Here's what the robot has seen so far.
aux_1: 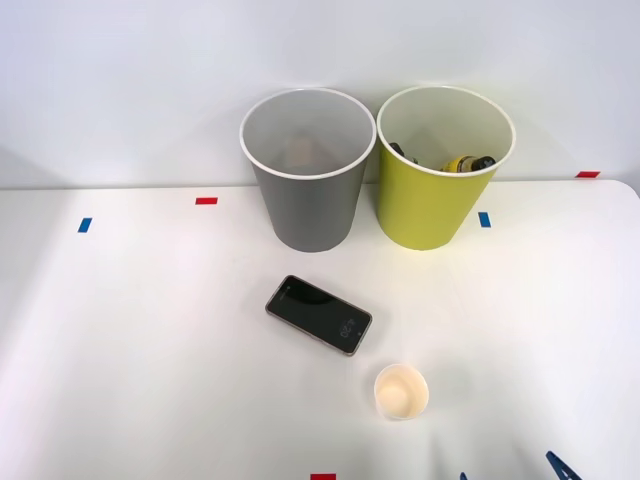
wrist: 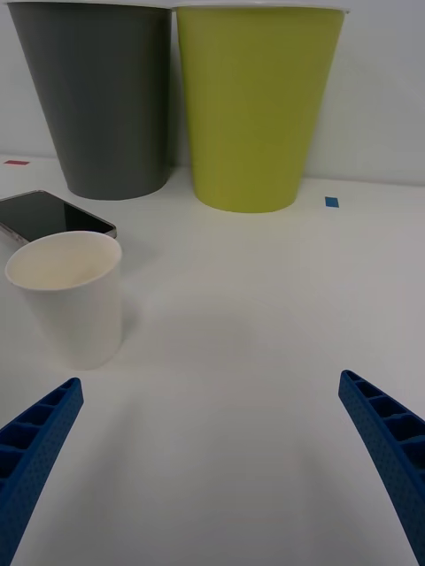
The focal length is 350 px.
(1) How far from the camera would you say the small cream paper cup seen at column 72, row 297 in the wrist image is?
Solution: 207 mm
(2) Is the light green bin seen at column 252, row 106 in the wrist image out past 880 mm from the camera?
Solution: no
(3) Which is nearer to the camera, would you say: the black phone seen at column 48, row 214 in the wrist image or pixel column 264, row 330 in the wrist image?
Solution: pixel column 264, row 330 in the wrist image
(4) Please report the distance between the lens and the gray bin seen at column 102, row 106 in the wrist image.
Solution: 423 mm
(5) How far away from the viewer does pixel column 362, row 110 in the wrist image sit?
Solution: 532 mm
